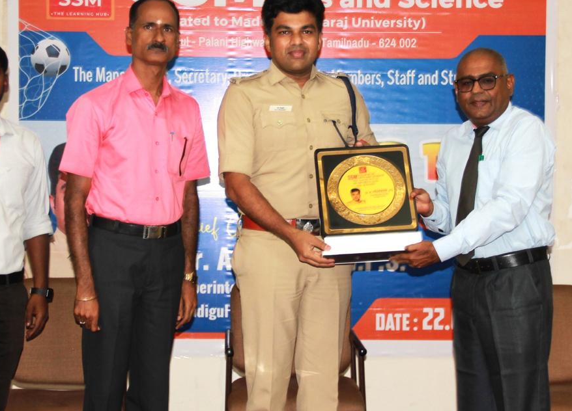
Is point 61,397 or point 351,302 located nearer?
point 61,397

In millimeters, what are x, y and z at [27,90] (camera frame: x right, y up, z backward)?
(-1503, 673, -4268)

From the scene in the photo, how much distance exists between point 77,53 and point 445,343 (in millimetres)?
2772

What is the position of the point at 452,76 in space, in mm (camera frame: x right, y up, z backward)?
(978, 760, -4379)

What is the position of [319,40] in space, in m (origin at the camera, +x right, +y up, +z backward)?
(0.14, 0.70, -3.14)

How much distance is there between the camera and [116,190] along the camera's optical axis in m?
3.20

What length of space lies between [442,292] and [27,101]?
269cm

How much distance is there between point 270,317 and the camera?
304cm

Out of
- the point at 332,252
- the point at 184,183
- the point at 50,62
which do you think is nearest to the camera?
the point at 332,252

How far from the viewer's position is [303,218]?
311cm

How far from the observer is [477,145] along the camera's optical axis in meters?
3.28

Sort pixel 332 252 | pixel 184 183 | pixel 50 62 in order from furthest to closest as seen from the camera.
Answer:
1. pixel 50 62
2. pixel 184 183
3. pixel 332 252

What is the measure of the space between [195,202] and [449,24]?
194cm

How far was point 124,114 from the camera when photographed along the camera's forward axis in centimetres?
324

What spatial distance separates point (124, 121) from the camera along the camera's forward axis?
127 inches

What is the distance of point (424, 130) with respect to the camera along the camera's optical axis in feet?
14.4

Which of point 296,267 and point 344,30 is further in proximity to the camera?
point 344,30

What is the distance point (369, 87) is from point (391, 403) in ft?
6.29

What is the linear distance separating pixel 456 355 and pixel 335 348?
2.11 feet

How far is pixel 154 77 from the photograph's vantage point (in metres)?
3.31

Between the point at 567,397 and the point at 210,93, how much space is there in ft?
8.34

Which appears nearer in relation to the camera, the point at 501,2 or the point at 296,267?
the point at 296,267

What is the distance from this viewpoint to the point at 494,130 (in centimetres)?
327
